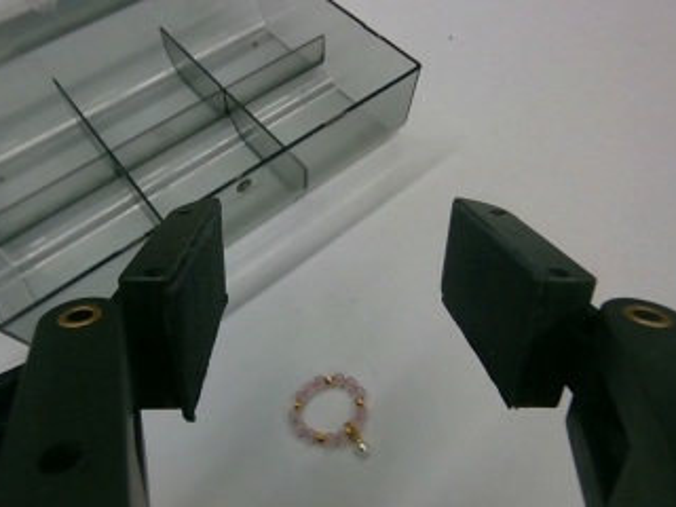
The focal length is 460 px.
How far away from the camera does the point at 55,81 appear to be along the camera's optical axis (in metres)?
0.212

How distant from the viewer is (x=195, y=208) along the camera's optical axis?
100mm

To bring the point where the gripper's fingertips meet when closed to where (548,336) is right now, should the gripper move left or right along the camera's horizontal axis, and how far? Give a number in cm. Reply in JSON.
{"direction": "right", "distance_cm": 3.4}

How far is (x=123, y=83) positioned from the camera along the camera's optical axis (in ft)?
0.773

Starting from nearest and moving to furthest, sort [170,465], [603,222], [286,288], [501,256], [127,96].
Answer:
[501,256]
[170,465]
[286,288]
[603,222]
[127,96]

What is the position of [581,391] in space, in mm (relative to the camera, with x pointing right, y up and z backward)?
(40, -23, -79)

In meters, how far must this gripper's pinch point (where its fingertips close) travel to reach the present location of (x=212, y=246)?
0.033

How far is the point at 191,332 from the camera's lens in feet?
0.267

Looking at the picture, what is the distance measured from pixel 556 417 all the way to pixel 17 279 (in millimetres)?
216

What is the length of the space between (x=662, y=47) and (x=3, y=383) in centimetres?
34.5

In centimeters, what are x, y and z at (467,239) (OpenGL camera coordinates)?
(2.8, 0.3, -10.1)

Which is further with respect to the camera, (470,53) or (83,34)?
(470,53)

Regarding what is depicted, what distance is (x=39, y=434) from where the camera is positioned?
0.050 m

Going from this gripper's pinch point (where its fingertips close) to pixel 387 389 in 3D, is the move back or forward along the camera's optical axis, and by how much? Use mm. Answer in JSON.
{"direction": "forward", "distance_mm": 61}

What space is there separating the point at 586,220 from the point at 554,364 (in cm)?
15.4

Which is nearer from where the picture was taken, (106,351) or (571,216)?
(106,351)

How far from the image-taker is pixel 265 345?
0.179 m

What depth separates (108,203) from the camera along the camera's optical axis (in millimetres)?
199

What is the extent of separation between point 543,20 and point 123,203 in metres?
0.266

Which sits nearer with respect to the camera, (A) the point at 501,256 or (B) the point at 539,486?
(A) the point at 501,256

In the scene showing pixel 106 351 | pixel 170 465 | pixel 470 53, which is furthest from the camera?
pixel 470 53

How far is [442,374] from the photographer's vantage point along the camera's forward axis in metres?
0.177

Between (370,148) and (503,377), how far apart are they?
6.25 inches

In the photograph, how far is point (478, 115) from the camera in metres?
0.245

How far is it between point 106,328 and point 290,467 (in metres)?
0.111

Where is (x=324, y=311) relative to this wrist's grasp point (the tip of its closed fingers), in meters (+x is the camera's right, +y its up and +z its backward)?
(-0.007, -0.022, -0.075)

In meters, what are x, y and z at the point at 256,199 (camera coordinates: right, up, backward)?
(-0.033, 0.021, -0.181)
